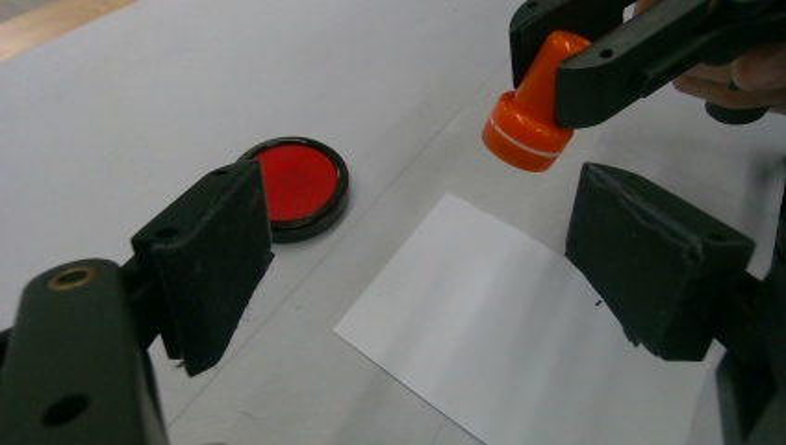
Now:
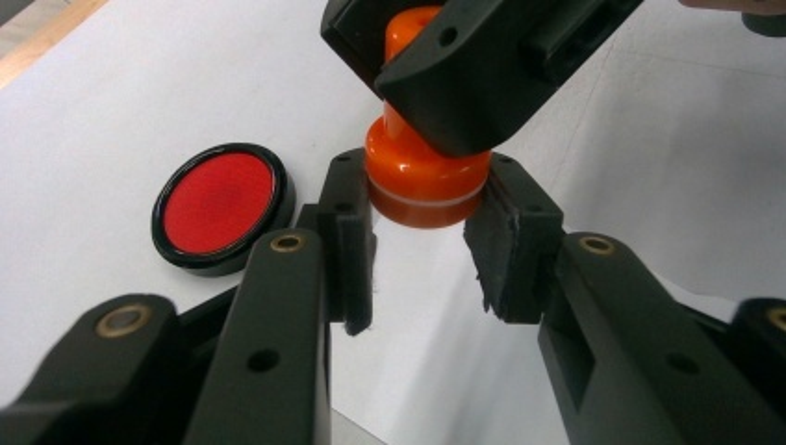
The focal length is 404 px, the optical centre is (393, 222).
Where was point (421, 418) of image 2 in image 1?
[441, 376]
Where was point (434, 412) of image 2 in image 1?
[451, 374]
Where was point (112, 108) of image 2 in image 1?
[184, 80]
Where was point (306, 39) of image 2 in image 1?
[368, 69]
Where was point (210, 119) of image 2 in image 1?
[278, 113]
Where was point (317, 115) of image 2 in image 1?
[374, 133]
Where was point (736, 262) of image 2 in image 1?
hidden
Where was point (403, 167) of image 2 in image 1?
moved
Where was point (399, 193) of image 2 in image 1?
moved
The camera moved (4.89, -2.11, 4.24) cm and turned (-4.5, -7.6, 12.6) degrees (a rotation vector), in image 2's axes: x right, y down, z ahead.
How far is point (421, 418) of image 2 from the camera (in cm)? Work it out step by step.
Match in image 1: (441, 376)
Lens distortion: small
Without the rotation = (441, 376) rotated by (4.5, 7.6, -12.6) degrees = (524, 325)
Parallax in x = 524 - 421 = 103 px
Pixels from centre = 524 - 393 = 131 px
Depth = (focal length * move right - pixels from centre * move ahead) / parallax = (404 * 4.89 - 131 * 4.24) / 103 = (1975.56 - 555.44) / 103 = 1420.12 / 103 = 13.8 cm
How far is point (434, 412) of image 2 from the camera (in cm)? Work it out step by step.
Match in image 1: (451, 374)
Lens distortion: small
Without the rotation = (451, 374) rotated by (4.5, 7.6, -12.6) degrees = (534, 321)
Parallax in x = 534 - 434 = 100 px
Pixels from centre = 534 - 393 = 141 px
Depth = (focal length * move right - pixels from centre * move ahead) / parallax = (404 * 4.89 - 141 * 4.24) / 100 = (1975.56 - 597.84) / 100 = 1377.72 / 100 = 13.8 cm
